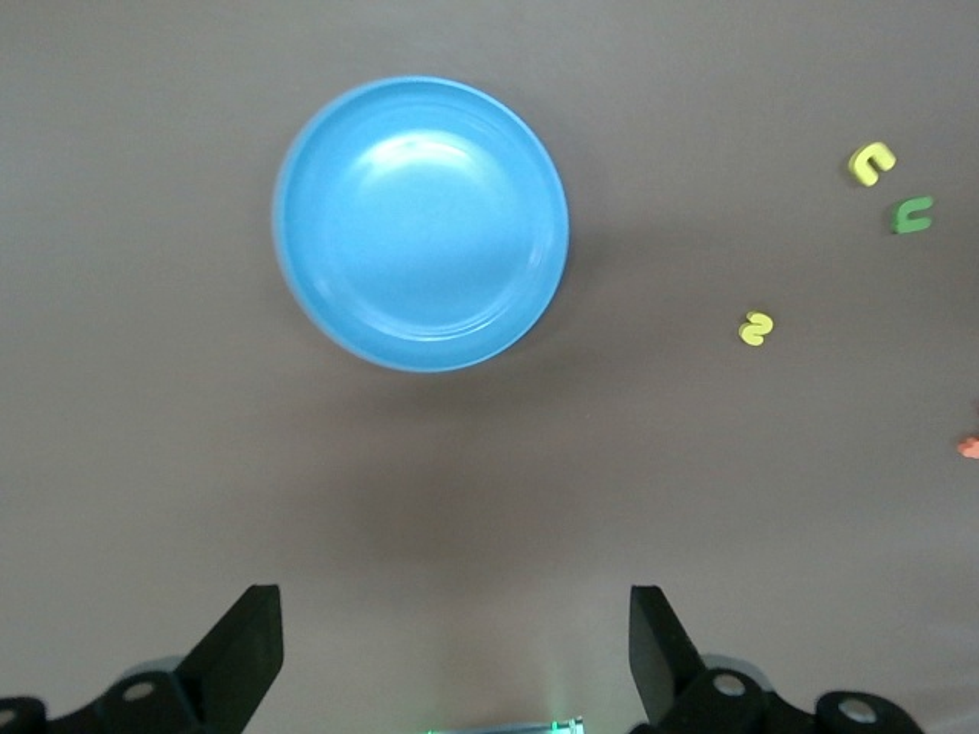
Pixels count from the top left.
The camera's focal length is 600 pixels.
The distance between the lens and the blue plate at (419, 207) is 41cm.
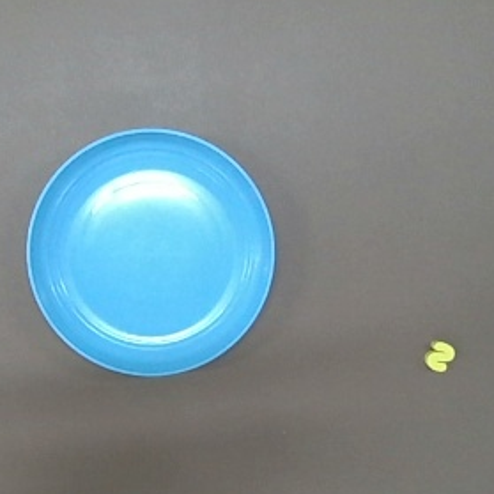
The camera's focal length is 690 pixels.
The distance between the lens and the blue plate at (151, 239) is 56cm.
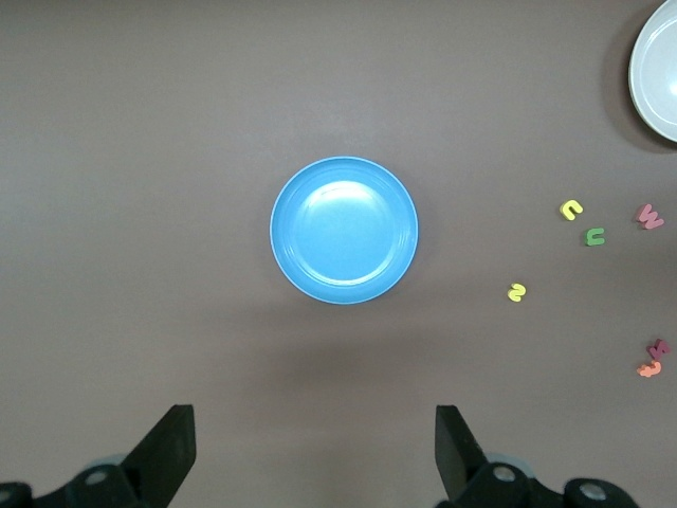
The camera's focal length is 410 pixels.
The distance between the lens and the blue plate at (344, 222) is 56cm.
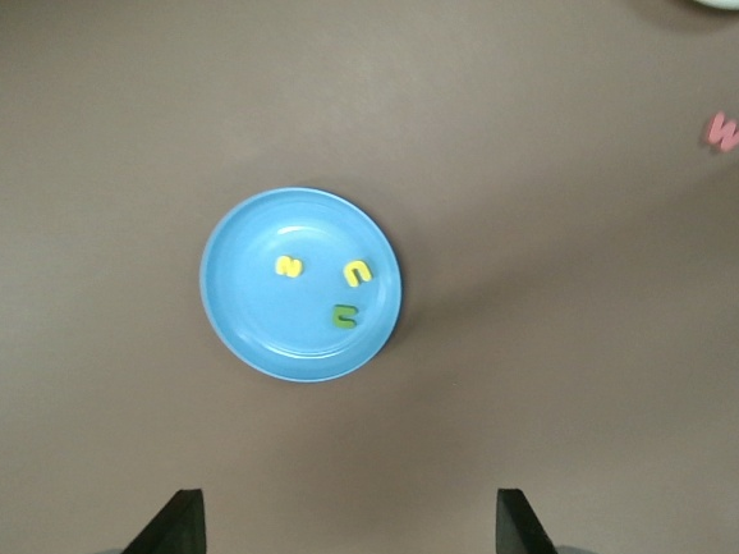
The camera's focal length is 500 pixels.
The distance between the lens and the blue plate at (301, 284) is 50cm.
